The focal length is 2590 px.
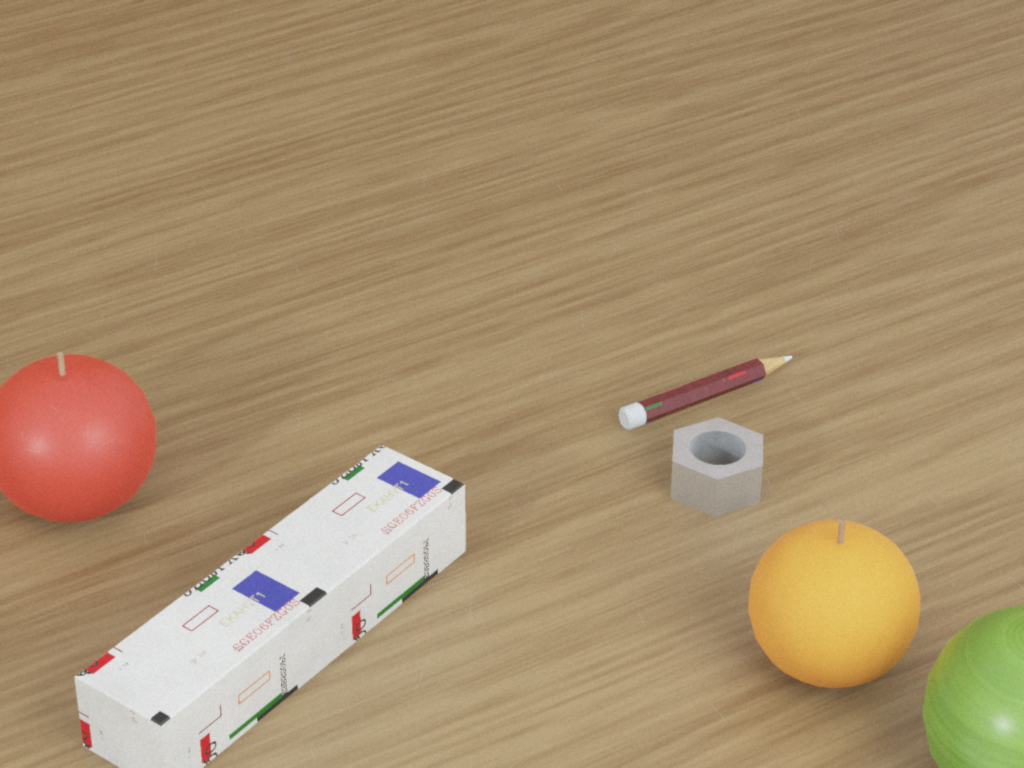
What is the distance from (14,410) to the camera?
3.505 ft

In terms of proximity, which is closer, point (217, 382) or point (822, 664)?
point (822, 664)

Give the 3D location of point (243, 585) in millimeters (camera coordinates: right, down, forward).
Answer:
(-105, 79, 1013)

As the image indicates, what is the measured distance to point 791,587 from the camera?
3.249ft

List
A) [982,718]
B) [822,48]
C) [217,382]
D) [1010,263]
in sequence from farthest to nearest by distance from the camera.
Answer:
[822,48] → [1010,263] → [217,382] → [982,718]

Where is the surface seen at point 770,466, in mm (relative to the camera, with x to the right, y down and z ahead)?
(113, 36, 1137)

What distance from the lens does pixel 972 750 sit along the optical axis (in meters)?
0.927

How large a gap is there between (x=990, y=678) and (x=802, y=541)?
0.105 meters

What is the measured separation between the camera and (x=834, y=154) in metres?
1.355

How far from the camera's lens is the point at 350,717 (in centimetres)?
100.6

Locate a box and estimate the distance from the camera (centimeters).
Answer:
(272, 616), 99.8 centimeters

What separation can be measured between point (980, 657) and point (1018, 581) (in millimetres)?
148

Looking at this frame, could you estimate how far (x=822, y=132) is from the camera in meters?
1.373

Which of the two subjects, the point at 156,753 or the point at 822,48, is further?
the point at 822,48

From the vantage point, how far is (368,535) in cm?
103.9

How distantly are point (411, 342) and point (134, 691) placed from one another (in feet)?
0.979

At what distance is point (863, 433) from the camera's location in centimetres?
115.7

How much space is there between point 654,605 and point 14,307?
36.6cm
